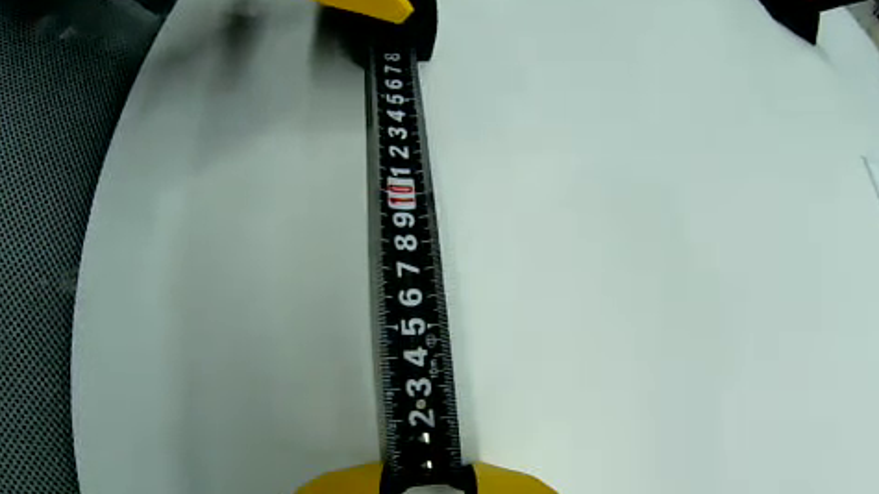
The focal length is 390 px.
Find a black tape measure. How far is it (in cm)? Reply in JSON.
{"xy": [413, 352], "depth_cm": 11.8}
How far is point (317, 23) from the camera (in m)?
0.186
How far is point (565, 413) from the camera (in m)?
0.129
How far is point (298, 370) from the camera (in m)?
0.136
